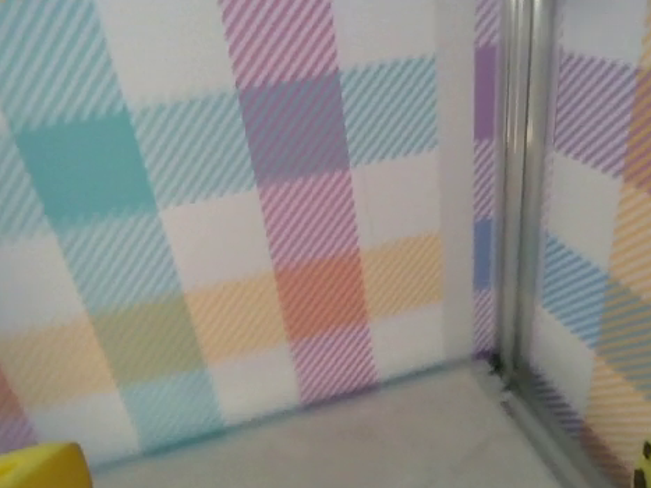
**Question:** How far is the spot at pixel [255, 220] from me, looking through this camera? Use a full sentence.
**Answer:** The estimated depth of the spot at pixel [255, 220] from the camera is 51.6 cm.

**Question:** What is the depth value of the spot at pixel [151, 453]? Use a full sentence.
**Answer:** The camera sees the spot at pixel [151, 453] at a depth of 58.0 cm.

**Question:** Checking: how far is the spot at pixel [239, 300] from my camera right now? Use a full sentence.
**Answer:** The distance between the lens and the spot at pixel [239, 300] is 54.8 cm.

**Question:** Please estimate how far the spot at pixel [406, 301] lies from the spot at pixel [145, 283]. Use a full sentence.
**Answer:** A string stretched from the spot at pixel [406, 301] to the spot at pixel [145, 283] would measure 27.2 cm.

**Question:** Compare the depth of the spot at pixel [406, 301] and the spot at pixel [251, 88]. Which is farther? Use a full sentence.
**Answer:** Checking the spot at pixel [406, 301] against the spot at pixel [251, 88], the farther from the camera turns out to be the spot at pixel [406, 301].

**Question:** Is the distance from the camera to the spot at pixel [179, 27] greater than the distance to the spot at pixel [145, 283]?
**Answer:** no

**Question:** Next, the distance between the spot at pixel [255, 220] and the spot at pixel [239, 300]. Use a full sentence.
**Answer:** The actual distance between the spot at pixel [255, 220] and the spot at pixel [239, 300] is close to 8.6 cm.

